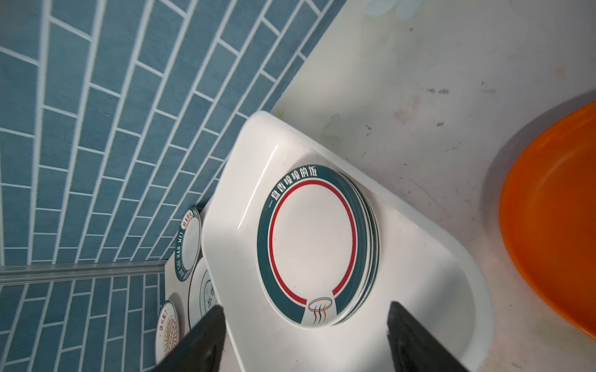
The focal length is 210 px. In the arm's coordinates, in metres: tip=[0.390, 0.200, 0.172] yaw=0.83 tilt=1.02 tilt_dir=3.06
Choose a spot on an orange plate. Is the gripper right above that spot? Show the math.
Orange plate: at (547, 208)
Spot straight below the gripper: (415, 284)
Offset right in the image ≈ 0.097 m
Offset up in the image ≈ 0.054 m
Image right, in the arm's axes = (cos(yaw), sin(yaw)) = (cos(0.83), sin(0.83)) = (0.675, 0.738)
Image up, in the arm's axes = (-sin(yaw), cos(yaw)) = (-0.738, 0.675)
Move = offset right * image right + offset up * image up = 0.097 * (0.675, 0.738) + 0.054 * (-0.738, 0.675) = (0.026, 0.108) m
Target = tip + move = (0.390, 0.200) + (0.026, 0.108) = (0.416, 0.308) m
Length of the move = sqrt(0.026^2 + 0.108^2) = 0.111 m
Lined up (within 0.02 m)? 0.111 >= 0.02, so no
